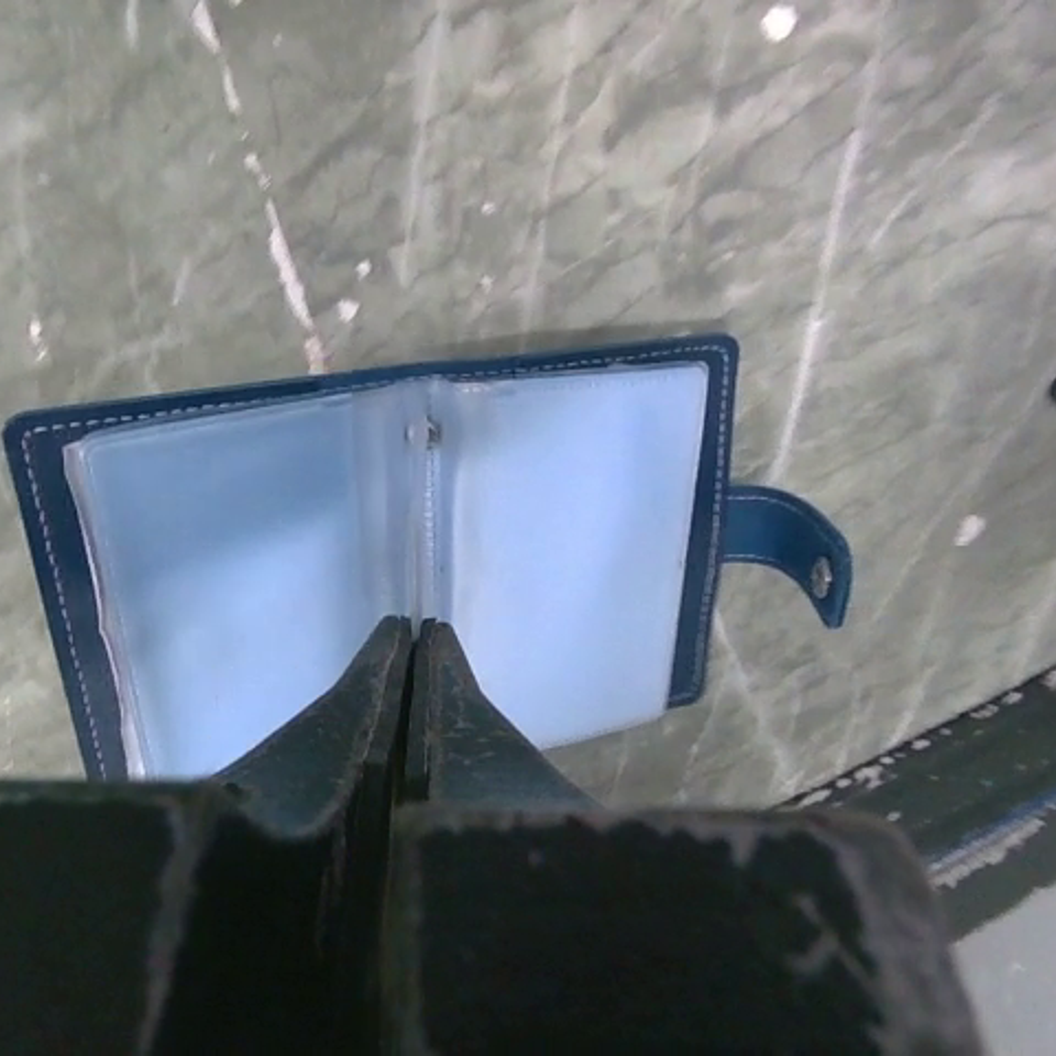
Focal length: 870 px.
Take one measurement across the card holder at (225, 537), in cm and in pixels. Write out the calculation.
True size: about 18.7 cm
Opposite edges: (45, 605), (821, 517)
Size in pixels = sqrt((821 - 45)^2 + (605 - 517)^2) = 781 px
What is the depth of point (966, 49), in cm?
20.0
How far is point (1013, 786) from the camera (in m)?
0.32
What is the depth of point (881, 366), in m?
0.23
